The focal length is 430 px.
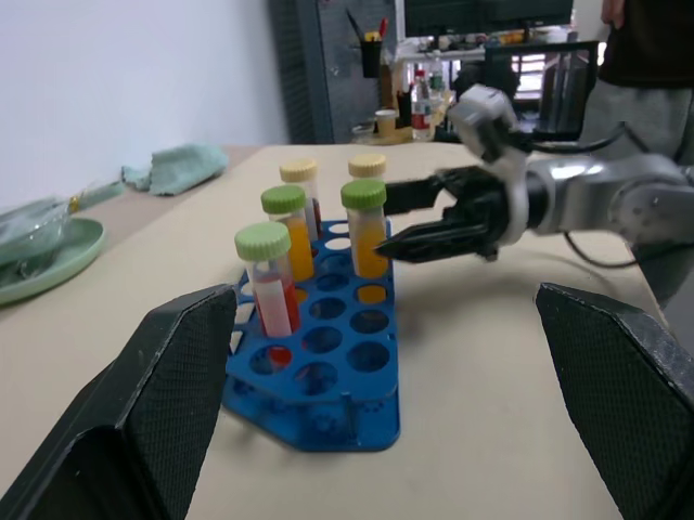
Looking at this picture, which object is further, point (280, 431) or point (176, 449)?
point (280, 431)

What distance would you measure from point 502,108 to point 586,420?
25.2cm

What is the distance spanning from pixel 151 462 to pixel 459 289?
354 mm

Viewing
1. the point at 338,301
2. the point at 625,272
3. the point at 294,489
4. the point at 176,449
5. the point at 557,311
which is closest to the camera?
the point at 176,449

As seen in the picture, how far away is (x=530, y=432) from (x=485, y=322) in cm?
10.7

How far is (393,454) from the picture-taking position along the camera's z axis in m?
0.252

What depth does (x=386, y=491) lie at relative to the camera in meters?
0.232

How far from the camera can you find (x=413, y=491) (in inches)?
9.09

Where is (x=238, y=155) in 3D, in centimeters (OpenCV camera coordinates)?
(-22.3, -22.0, 86.7)

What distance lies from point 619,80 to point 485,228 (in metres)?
0.849

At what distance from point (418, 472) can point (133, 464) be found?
21.4 centimetres

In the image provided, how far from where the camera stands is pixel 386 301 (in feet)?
1.029

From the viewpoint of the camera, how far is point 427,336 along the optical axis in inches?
13.42

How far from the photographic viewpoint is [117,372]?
0.063 m

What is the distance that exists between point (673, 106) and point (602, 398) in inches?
42.87

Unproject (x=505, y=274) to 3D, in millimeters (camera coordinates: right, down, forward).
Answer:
(150, 11, 403)

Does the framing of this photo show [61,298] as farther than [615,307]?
Yes

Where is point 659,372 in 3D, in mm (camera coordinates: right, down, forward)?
(46, 16, 62)

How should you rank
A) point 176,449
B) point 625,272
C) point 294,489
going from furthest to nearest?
point 625,272 → point 294,489 → point 176,449

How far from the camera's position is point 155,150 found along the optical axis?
85.6 centimetres

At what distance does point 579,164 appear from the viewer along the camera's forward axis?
330mm

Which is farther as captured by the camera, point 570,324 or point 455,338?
point 455,338

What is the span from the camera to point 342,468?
0.248 metres
